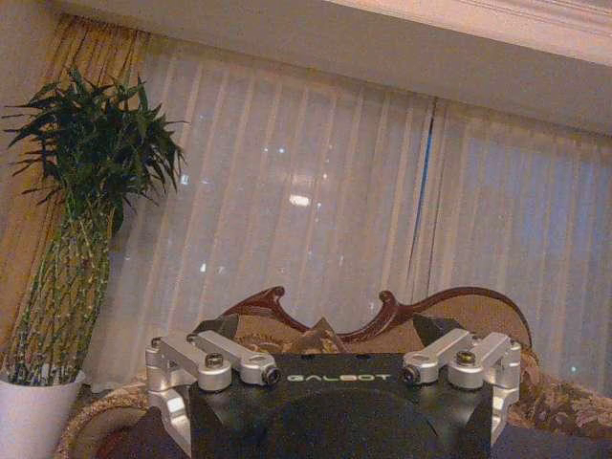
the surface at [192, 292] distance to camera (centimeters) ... 250.6
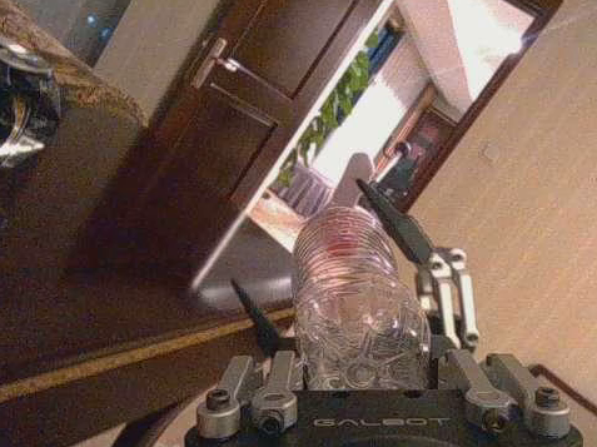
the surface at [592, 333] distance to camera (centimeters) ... 215.7
